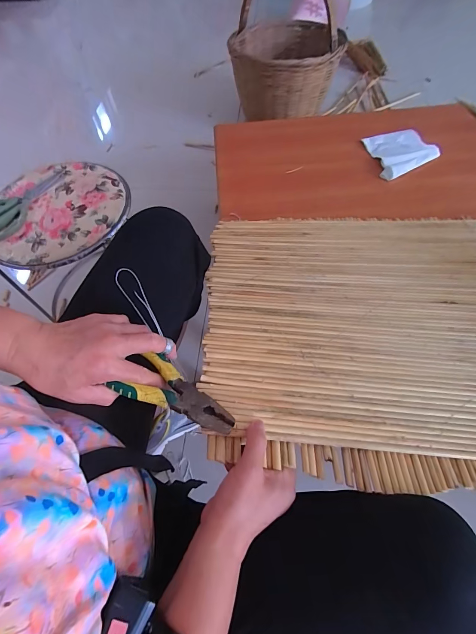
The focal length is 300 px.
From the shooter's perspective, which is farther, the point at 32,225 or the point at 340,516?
the point at 32,225

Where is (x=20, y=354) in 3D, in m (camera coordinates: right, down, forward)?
(-0.198, 0.034, 0.273)

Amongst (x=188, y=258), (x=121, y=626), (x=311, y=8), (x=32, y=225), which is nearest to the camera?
(x=121, y=626)

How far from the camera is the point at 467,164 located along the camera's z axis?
0.69 meters

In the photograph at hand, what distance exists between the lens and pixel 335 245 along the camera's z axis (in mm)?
555

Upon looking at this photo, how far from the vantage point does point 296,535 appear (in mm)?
290

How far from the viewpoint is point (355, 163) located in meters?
0.73

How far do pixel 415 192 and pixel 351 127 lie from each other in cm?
27.5

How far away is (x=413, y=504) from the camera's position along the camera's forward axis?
0.950 feet

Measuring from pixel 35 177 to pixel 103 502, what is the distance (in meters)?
0.67

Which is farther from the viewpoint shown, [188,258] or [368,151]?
[368,151]

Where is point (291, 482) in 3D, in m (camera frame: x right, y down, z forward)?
(0.054, 0.166, 0.300)

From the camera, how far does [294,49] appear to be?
1244 mm

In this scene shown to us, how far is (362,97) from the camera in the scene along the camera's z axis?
128.4 cm

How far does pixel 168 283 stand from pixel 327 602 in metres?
0.39

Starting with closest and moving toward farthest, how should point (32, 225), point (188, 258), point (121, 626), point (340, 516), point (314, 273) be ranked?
1. point (121, 626)
2. point (340, 516)
3. point (188, 258)
4. point (314, 273)
5. point (32, 225)

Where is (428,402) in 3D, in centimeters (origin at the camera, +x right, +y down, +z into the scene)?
(23.7, 10.6, 37.1)

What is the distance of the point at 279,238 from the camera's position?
1.883ft

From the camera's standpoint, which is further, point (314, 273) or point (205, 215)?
point (205, 215)

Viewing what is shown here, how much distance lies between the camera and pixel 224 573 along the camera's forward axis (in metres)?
0.24

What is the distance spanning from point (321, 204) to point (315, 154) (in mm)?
186

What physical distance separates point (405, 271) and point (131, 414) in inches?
19.43

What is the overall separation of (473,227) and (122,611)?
756 mm
